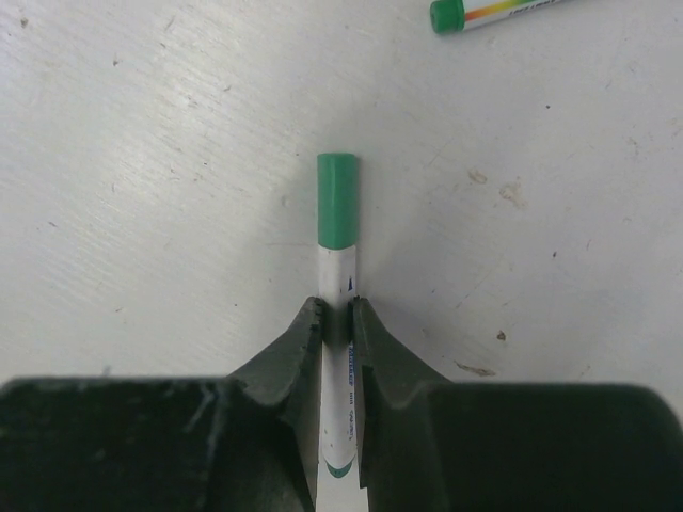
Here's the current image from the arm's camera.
> Roughly how long would you say the cap near (337, 168) is, in cm? Round it. Reply in plain English.
around 3 cm
